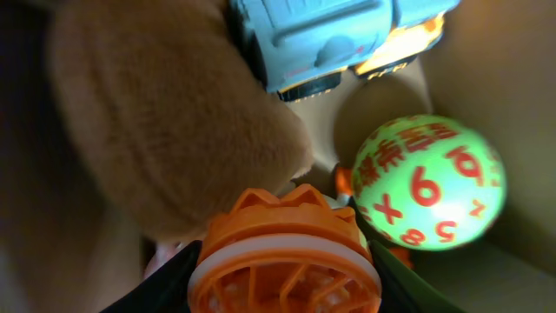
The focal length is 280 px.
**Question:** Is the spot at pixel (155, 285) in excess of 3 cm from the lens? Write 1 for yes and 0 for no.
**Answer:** 1

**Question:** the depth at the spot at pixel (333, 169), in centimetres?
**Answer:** It's 17.0 cm away.

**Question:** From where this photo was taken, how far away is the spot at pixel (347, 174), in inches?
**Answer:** Estimated at 6.4 in.

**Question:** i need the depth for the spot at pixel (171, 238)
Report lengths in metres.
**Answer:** The spot at pixel (171, 238) sits about 0.108 m away.

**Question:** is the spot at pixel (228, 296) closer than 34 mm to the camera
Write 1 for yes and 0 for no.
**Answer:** 0

